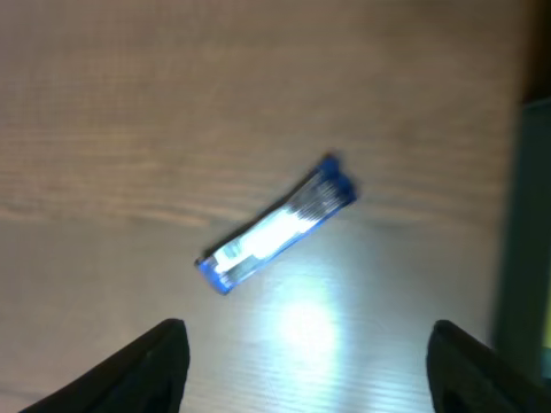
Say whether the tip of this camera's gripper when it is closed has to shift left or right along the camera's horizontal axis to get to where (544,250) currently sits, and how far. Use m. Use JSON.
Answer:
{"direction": "right", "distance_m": 0.142}

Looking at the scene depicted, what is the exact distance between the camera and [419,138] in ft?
0.863

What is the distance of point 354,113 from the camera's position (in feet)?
0.893

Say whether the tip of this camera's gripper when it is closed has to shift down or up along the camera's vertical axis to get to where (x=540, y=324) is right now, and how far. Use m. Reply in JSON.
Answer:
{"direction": "down", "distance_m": 0.032}

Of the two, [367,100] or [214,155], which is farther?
[214,155]

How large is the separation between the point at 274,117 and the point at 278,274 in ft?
0.416

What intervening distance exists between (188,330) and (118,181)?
14.6 centimetres

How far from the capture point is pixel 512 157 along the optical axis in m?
0.249

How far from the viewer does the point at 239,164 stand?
0.302m

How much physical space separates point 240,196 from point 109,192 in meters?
0.121

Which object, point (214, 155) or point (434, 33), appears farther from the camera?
point (214, 155)

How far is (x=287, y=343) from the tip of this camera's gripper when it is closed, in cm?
23.9

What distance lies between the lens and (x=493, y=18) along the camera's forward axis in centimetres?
23.8

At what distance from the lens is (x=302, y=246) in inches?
11.82

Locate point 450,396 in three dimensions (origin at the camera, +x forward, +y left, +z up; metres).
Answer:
(0.079, -0.039, -0.042)

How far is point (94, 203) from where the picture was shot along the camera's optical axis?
344mm

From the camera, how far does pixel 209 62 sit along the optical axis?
0.294m

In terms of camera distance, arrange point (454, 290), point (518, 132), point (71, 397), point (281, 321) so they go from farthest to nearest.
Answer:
point (281, 321)
point (454, 290)
point (518, 132)
point (71, 397)

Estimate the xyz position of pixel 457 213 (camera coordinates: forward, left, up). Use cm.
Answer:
(26.5, -13.4, -0.5)

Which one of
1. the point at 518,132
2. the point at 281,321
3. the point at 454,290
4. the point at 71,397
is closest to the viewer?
the point at 71,397

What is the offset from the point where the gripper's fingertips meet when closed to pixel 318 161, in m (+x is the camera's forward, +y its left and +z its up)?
(0.190, -0.027, 0.069)

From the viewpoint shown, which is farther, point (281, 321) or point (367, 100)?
point (281, 321)

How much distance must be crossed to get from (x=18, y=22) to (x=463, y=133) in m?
0.373

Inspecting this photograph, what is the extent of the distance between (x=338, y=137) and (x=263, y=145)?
0.192ft

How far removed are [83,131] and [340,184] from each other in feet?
0.744

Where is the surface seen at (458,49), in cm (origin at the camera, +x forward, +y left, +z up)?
(24.7, -12.6, 10.8)

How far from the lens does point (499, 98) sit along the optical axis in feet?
0.803
